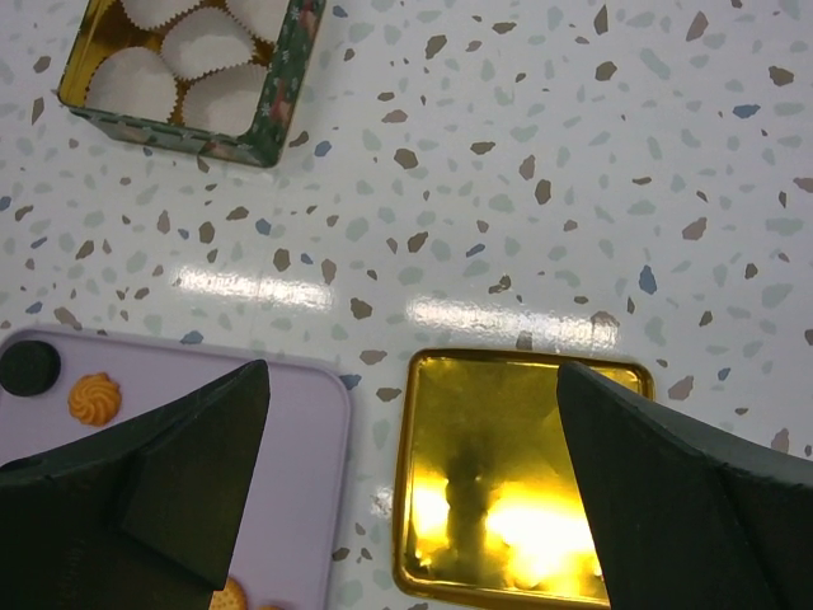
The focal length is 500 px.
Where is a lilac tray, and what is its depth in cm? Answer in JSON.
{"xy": [281, 564], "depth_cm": 36.8}
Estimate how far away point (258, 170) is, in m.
0.419
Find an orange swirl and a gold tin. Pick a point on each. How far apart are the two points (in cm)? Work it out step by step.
Orange swirl: at (94, 399), depth ≈ 39.0 cm
Gold tin: at (492, 530), depth ≈ 35.6 cm
Offset in the image plane ≈ 32.0 cm
Depth offset = 39.0 − 35.6 = 3.4 cm
Total distance = √(offset in the image plane² + depth offset²) = √(32.0² + 3.4²) = 32.2 cm
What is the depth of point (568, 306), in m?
0.375
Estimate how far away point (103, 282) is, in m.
0.420
